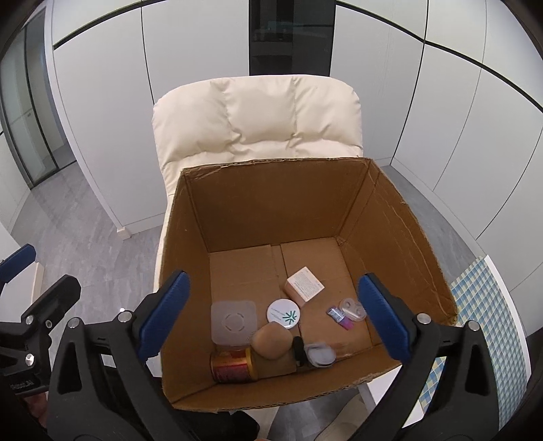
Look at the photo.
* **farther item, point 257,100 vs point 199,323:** Point 257,100.
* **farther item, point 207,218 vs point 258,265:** Point 258,265.
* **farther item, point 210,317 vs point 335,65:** Point 335,65.
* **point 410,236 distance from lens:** 24 centimeters.
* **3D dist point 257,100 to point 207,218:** 30 centimeters.
